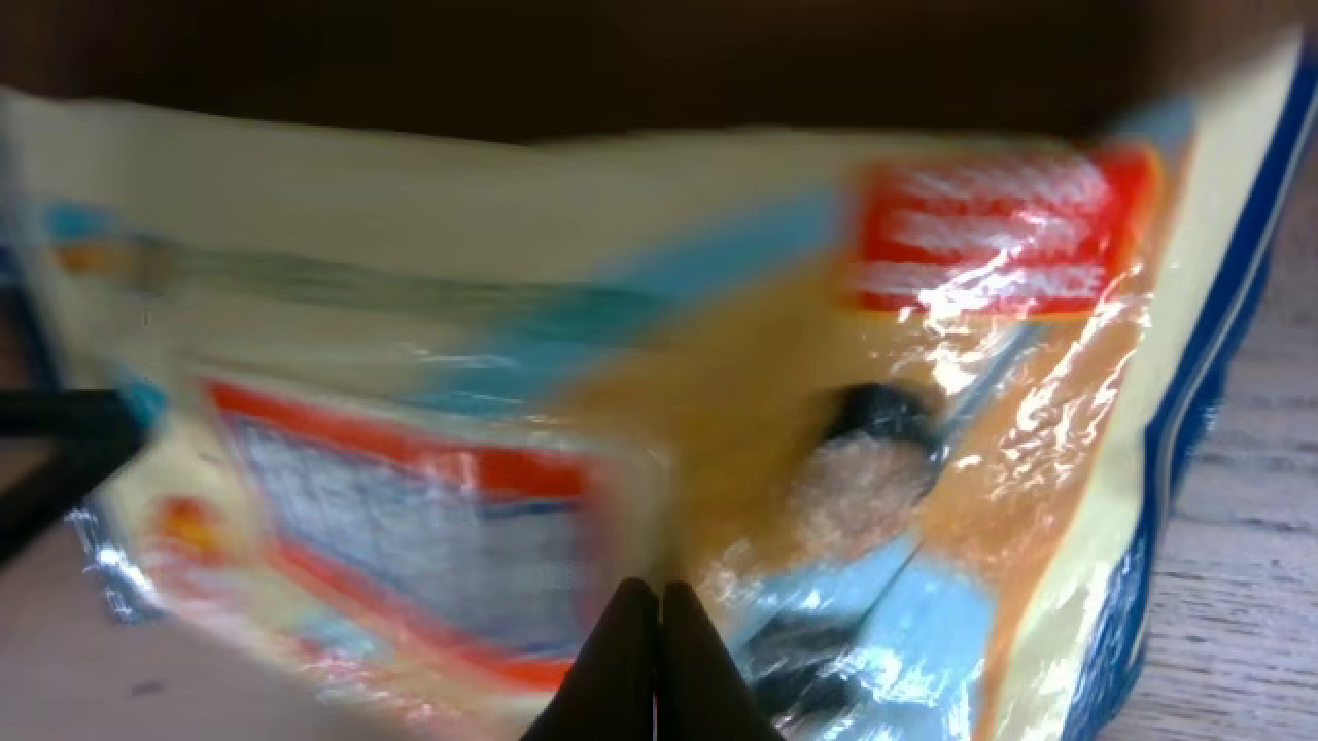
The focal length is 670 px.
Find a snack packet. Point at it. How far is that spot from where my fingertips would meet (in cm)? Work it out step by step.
Where the fingertips would meet: at (651, 613), depth ~ 9.5 cm
Snack packet: at (793, 369), depth ~ 10.6 cm
Forward = object depth - fingertip depth = 10.6 - 9.5 = 1.1 cm
Right of the fingertips ~ 2.2 cm
Down from the fingertips ~ -3.5 cm
Straight-line distance = sqrt(forward**2 + right**2 + down**2) = sqrt(1.1**2 + 2.2**2 + (-3.5)**2) = 4.3 cm
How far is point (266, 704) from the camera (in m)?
0.210
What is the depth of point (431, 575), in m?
0.131
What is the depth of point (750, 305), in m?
0.105
